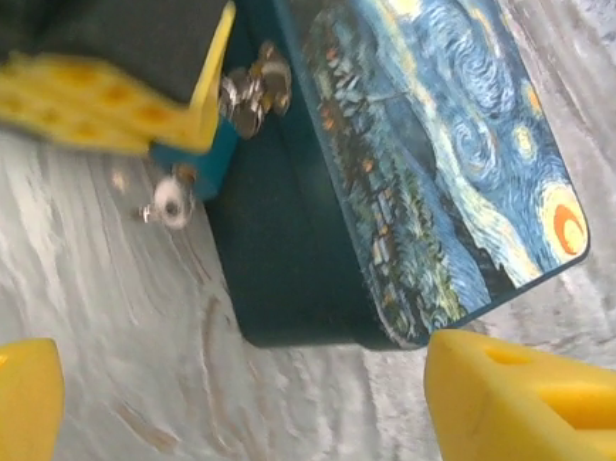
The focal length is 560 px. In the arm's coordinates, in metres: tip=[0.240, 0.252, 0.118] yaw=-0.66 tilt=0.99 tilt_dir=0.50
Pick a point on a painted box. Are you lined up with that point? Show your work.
Painted box: at (420, 94)
Spot straight below the gripper: (77, 377)
Error right in the picture ≈ 0.084 m
Error up in the picture ≈ 0.086 m
Picture right, in the arm's axes = (cos(yaw), sin(yaw)) = (cos(-0.66), sin(-0.66)) = (0.790, -0.613)
Picture up, in the arm's axes = (-sin(yaw), cos(yaw)) = (0.613, 0.790)
Move = error right × picture right + error up × picture up = 0.084 × (0.790, -0.613) + 0.086 × (0.613, 0.790) = (0.119, 0.016) m
Target = tip + move = (0.240, 0.252) + (0.119, 0.016) = (0.359, 0.268) m
Distance to move = √(0.119² + 0.016²) = 0.120 m
Lined up (within 0.02 m)? 0.120 ≥ 0.02, so no
